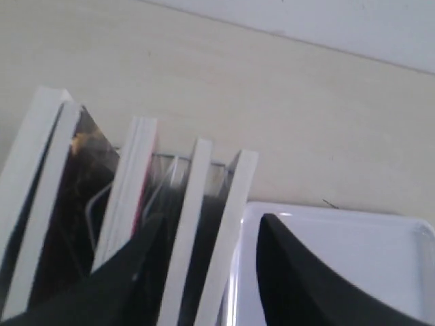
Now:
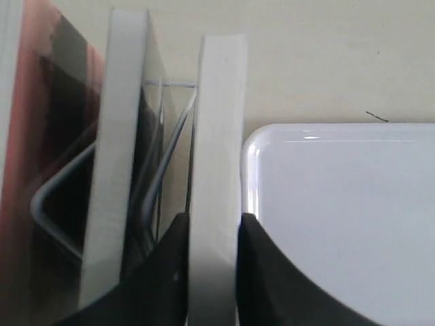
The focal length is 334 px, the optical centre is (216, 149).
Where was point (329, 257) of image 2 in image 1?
hidden
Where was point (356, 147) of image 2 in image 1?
[315, 224]
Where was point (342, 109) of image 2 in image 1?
[306, 196]
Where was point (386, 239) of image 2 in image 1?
hidden
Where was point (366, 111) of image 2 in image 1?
[323, 199]
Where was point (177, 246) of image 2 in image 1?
on the gripper
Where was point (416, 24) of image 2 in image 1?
[359, 141]
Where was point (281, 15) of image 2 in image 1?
[266, 125]
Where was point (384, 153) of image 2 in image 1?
[335, 231]
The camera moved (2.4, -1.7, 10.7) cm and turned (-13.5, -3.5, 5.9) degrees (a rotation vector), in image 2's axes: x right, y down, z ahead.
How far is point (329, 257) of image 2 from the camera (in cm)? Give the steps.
Match in image 1: hidden, so can't triangulate
Estimated depth: about 29.9 cm
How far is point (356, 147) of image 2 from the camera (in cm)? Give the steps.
Match in image 1: (315, 224)
Lens distortion: small
With the camera's turn undone = (315, 224) rotated by (13.5, 3.5, -5.9) degrees = (339, 133)
Disparity in x = 339 - 356 = -17 px
Pixels from centre = 339 - 216 = 123 px
Depth = (focal length * move right - pixels from centre * move ahead) / disparity = (334 * 2.4 - 123 * 10.7) / (-17) = (801.6 - 1316.1) / (-17) = -514.5 / (-17) = 30.3 cm
